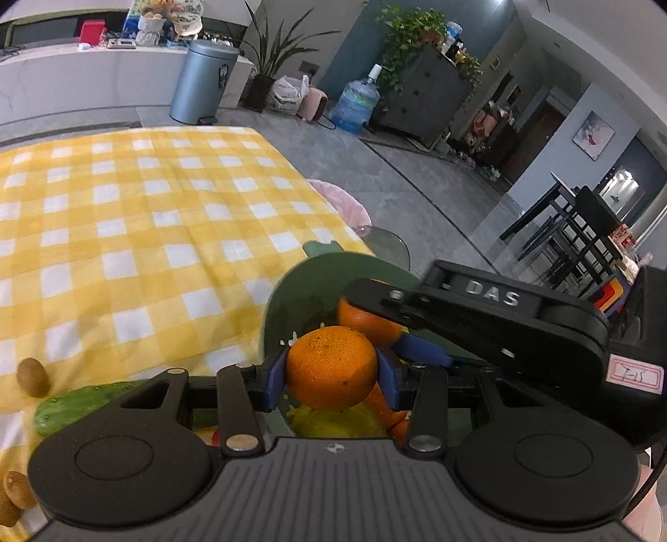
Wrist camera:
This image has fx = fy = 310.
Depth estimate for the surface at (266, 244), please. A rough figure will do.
32 cm.
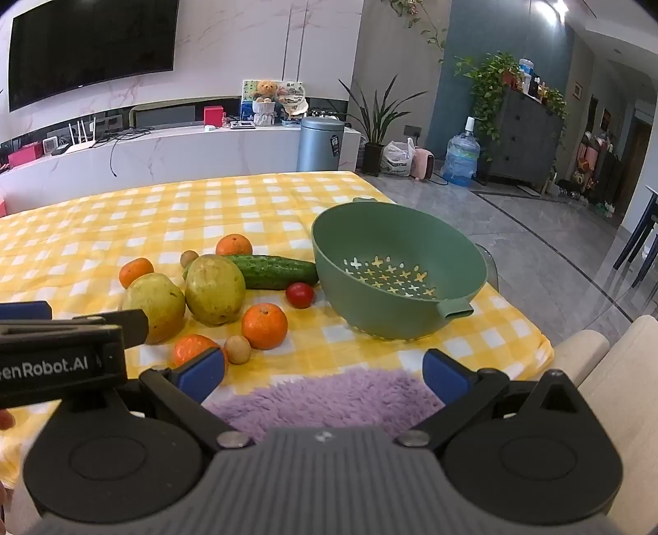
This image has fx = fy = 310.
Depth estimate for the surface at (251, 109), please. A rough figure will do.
171 cm.
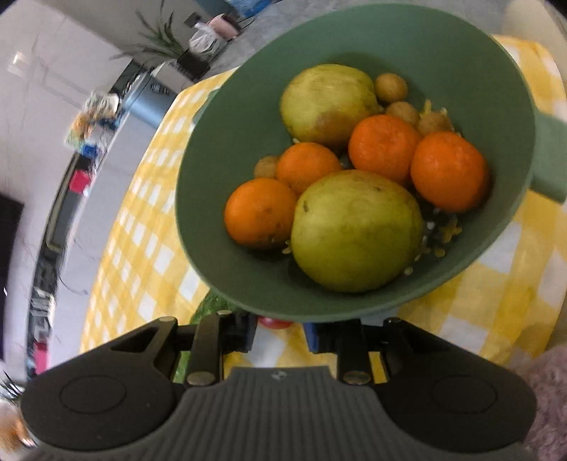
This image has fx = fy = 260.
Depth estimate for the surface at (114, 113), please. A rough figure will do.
132 cm.
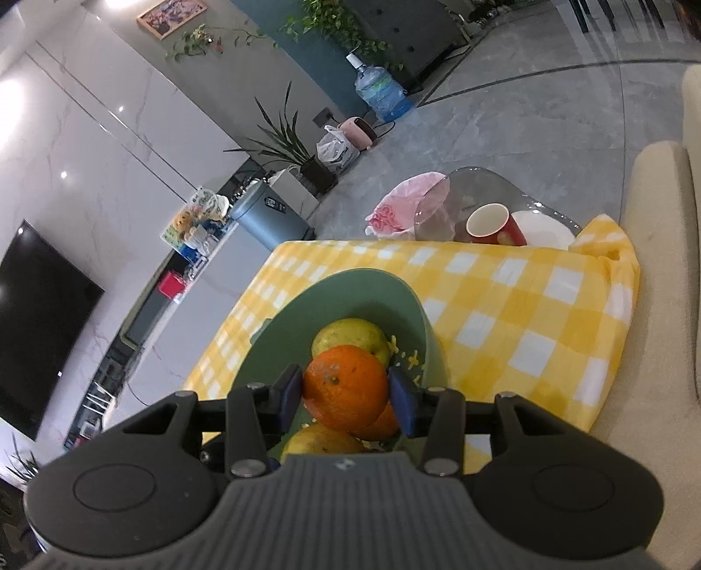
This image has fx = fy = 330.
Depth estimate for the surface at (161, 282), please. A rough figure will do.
169 cm.
